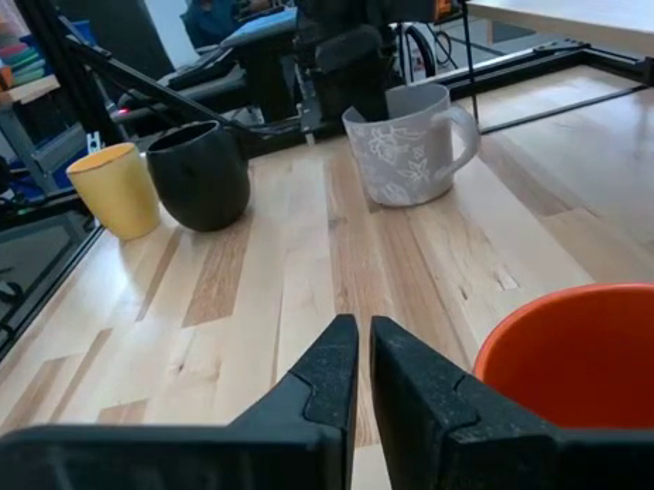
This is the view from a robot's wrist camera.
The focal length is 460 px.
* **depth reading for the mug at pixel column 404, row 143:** 42.1 cm.
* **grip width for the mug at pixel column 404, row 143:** 11.5 cm.
